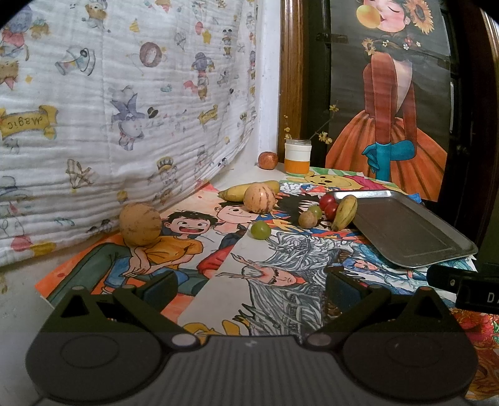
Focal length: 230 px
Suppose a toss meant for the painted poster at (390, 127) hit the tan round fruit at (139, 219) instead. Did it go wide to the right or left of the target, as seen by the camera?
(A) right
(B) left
B
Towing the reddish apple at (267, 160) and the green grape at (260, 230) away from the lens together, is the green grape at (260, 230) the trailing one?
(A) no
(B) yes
B
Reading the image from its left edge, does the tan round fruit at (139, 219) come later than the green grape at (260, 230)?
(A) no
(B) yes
A
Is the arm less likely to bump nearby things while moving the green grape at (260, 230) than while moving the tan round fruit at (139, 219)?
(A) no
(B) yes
B
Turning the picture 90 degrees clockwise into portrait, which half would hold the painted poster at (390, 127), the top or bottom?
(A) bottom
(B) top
A
